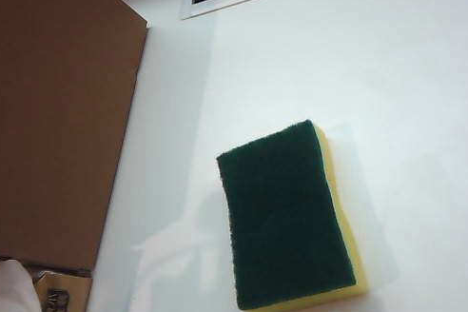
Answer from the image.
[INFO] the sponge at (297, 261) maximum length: 0.104 m.
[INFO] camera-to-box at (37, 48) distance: 0.315 m.
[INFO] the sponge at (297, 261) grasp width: 0.068 m.
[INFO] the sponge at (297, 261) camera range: 0.241 m.
